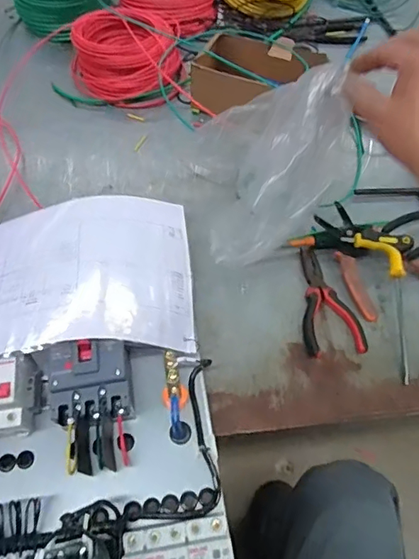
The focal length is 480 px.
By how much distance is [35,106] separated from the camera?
766 mm

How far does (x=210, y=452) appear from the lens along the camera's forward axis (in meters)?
0.498

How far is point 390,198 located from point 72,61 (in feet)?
1.945

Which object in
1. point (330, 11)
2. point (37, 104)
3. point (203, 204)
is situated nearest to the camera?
point (203, 204)

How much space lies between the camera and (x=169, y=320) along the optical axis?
0.525 meters

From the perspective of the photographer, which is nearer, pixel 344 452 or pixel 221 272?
pixel 221 272

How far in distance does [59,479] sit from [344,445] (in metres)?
0.827

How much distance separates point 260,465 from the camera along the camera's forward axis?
1.086 meters

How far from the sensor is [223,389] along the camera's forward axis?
1.798ft

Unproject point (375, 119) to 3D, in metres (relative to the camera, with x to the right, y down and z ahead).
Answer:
(0.138, -0.133, 0.391)

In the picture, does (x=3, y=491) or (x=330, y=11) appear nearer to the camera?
(x=3, y=491)

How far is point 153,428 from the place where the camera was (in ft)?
1.777

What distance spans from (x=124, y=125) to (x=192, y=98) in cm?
11.9

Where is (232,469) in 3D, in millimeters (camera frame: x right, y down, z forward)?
(46, 391, 1043)

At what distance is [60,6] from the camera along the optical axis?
849mm

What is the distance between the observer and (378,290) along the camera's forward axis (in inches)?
23.94

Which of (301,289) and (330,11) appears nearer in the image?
(301,289)

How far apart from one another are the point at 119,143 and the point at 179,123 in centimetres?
10.0

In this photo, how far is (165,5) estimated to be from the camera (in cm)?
86.1

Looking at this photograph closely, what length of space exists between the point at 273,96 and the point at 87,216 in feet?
0.871

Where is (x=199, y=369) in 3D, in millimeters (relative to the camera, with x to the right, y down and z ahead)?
(-11, 98, 539)

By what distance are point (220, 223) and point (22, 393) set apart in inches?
12.73

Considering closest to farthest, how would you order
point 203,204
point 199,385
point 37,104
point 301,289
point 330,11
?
point 199,385
point 301,289
point 203,204
point 37,104
point 330,11
